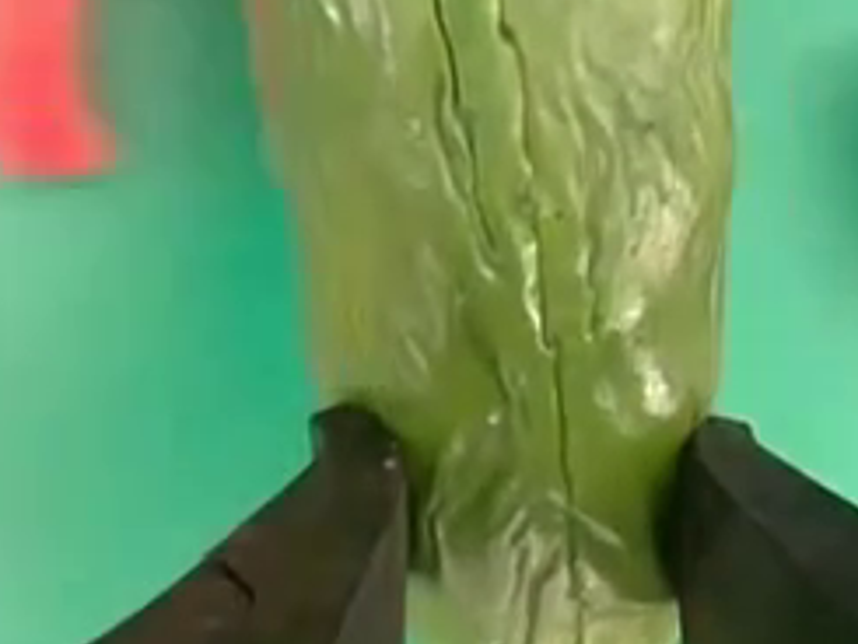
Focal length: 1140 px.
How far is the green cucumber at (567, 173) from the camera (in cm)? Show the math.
Real size ≈ 3.9 cm
Edge pixels: (288, 189), (729, 164)
Size in pixels = √((729 - 288)² + (189 - 164)²) = 442 px
Distance from the camera = focal length × real size / size in pixels = 1140 × 3.9 / 442 = 10.1 cm
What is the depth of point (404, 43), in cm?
9.3
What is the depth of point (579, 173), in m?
0.093
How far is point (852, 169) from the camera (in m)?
0.234
